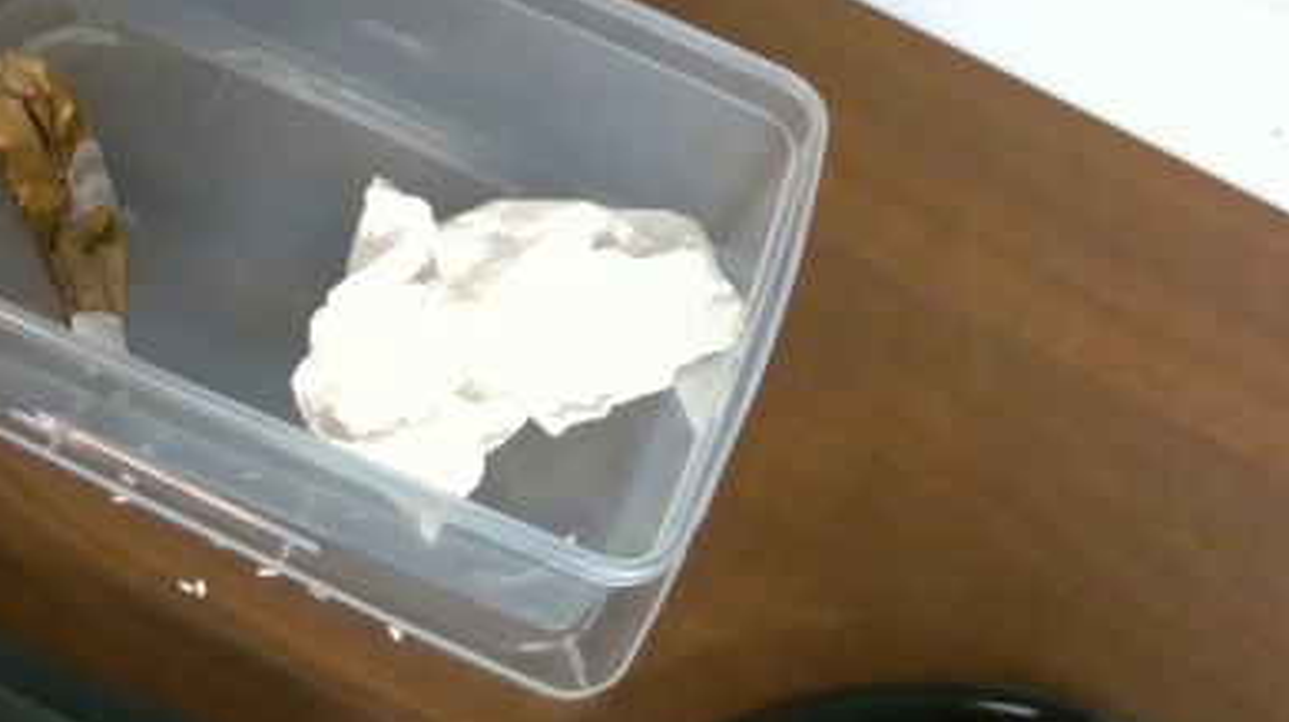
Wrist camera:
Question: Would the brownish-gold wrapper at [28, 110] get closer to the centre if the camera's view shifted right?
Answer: no

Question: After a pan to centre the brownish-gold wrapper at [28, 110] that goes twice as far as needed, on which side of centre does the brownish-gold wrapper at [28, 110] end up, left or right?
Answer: right

